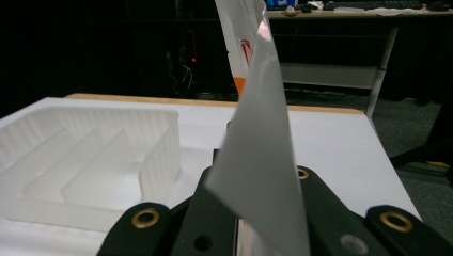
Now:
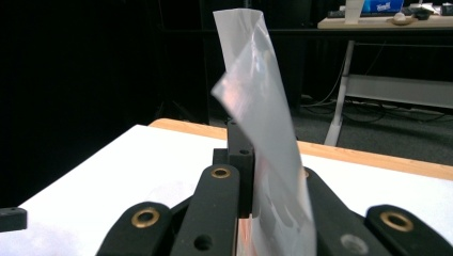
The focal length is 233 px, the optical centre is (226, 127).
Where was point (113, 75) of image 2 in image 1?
[34, 65]
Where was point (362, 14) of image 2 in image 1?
[267, 8]
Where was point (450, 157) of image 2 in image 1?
hidden
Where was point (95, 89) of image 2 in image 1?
[12, 78]
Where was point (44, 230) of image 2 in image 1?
out of view
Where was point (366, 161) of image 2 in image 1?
[229, 106]
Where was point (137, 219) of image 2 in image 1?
on the gripper
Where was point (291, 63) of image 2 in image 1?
[218, 53]
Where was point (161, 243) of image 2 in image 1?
on the gripper
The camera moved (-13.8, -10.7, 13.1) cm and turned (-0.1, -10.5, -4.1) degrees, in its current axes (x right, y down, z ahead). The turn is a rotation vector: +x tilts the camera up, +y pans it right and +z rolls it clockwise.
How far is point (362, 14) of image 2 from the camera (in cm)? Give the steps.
In image 1: (267, 8)
Lens distortion: small
With the camera's turn undone = (267, 8) rotated by (0.1, 10.5, 4.1) degrees = (322, 6)
Disparity in x = 322 − 362 = -40 px
Pixels from centre = 322 − 226 = 96 px
Depth = (focal length × move right − pixels from centre × move ahead) / disparity = (233 × (-13.8) − 96 × 13.1) / (-40) = (-3215.4 − 1257.6) / (-40) = -4473 / (-40) = 111.8 cm
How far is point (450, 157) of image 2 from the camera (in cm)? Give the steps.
In image 1: hidden, so can't triangulate
Estimated depth ≈ 133.8 cm
